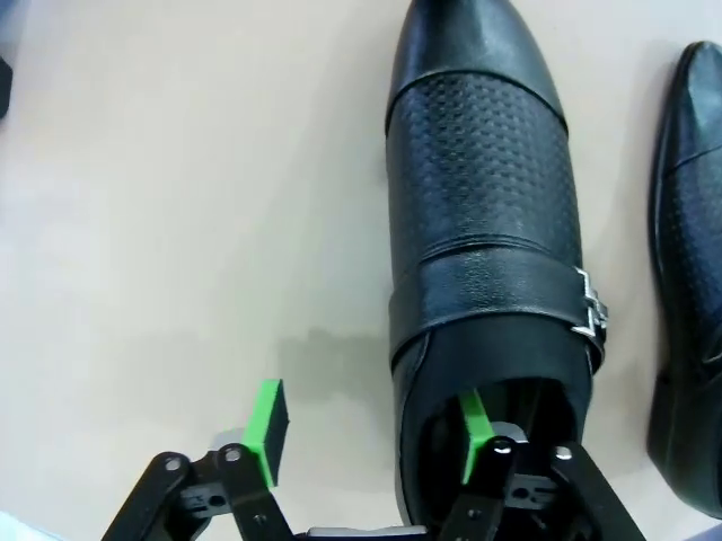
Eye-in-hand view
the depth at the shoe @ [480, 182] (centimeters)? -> 12.9 cm.
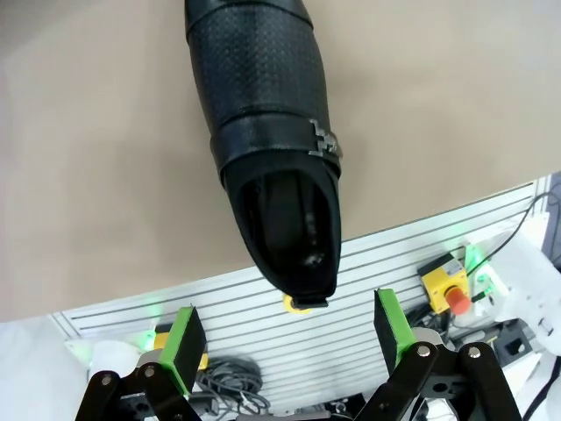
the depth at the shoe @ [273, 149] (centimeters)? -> 16.4 cm.
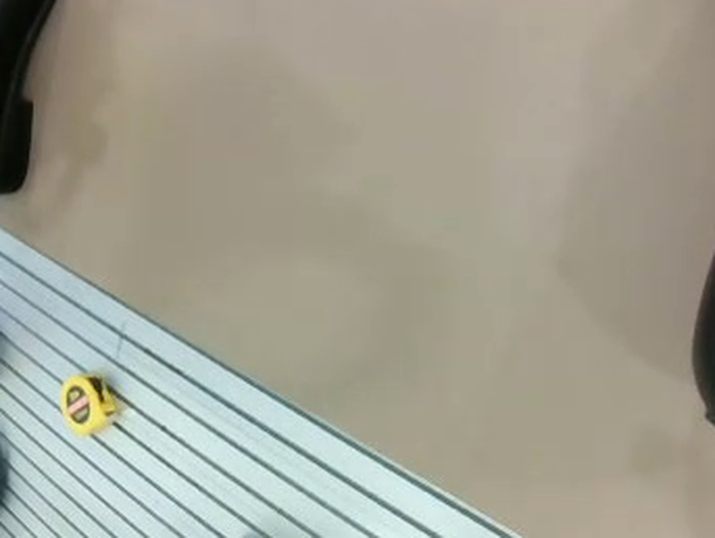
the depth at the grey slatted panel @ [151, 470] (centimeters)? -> 68.6 cm.
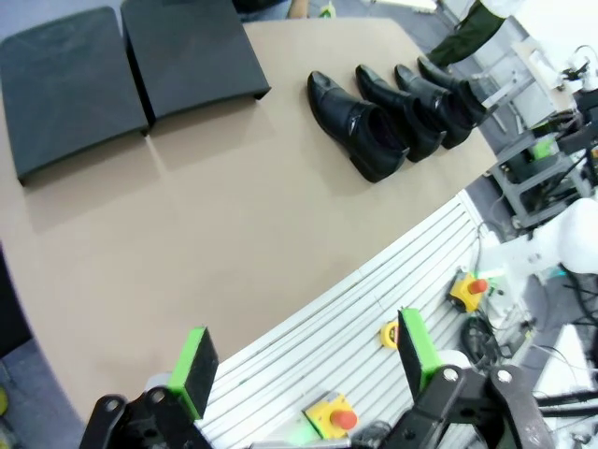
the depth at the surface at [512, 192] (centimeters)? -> 224.3 cm.
